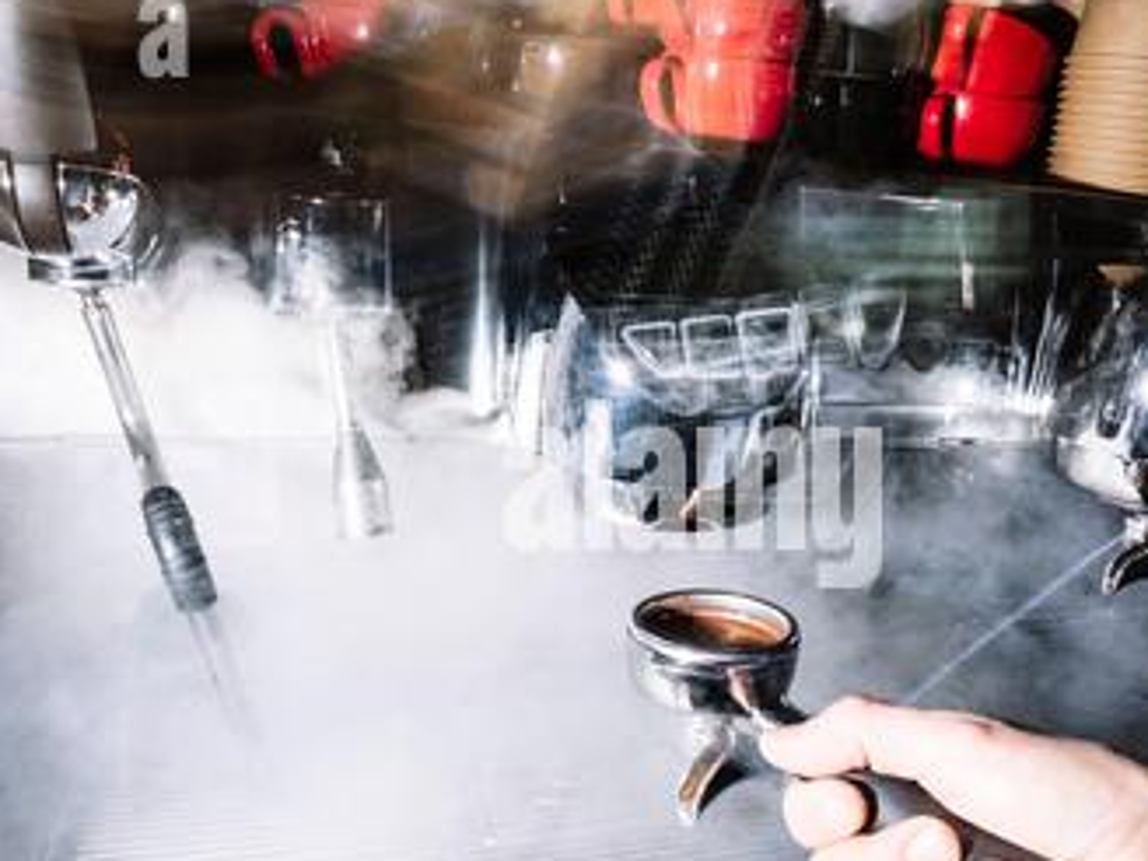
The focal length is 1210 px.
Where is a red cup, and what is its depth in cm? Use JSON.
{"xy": [719, 96], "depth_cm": 66.3}
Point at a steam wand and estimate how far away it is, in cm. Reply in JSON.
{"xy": [169, 516], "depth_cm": 57.0}
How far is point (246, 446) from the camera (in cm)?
75.0
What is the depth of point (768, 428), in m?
0.735
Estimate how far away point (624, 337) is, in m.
0.700
